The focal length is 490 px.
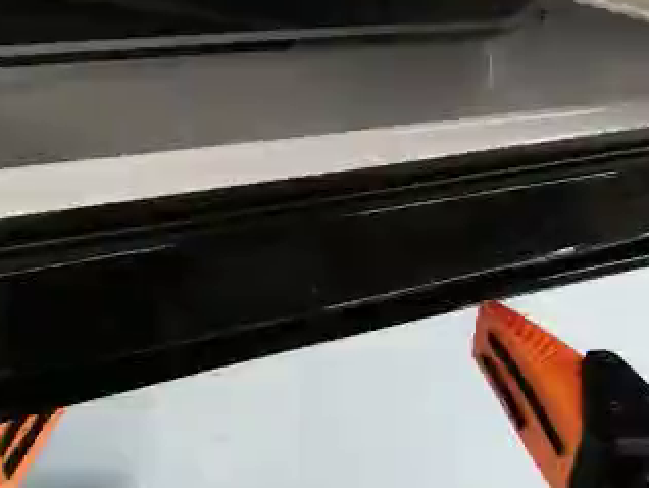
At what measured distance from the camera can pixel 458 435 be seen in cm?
115.7

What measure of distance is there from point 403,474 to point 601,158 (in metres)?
1.14

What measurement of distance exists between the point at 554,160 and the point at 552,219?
13 millimetres

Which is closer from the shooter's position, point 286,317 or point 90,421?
point 286,317

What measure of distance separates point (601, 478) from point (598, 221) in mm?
60

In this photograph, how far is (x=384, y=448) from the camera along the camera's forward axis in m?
1.09

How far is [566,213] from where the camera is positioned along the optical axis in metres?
0.11

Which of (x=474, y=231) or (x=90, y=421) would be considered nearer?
(x=474, y=231)

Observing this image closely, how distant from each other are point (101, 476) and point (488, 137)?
3.242 ft

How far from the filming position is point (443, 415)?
1.13 metres

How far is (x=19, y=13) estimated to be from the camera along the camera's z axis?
1.122 feet

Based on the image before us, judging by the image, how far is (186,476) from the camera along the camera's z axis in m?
0.94

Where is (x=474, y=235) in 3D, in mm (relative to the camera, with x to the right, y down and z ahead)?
(31, -2, 103)

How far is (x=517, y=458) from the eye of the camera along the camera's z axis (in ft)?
4.04

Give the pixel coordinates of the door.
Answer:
(223, 117)

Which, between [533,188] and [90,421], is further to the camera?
[90,421]

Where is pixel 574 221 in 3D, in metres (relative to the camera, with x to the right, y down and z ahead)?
(0.055, -0.005, 0.113)

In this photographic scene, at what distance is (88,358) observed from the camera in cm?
8.1
